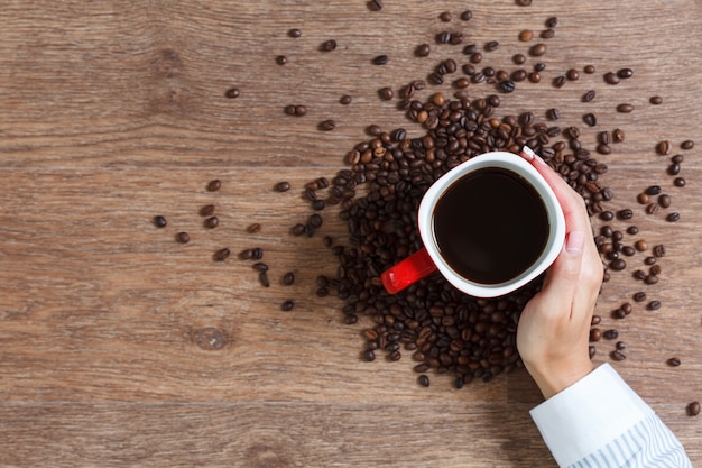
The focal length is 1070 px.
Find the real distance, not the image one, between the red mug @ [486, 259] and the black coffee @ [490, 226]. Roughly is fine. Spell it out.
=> two centimetres
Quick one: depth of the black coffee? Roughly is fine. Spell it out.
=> sixty-eight centimetres
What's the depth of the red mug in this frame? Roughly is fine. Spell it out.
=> sixty-seven centimetres
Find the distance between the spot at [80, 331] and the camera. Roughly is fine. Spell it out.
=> seventy-seven centimetres
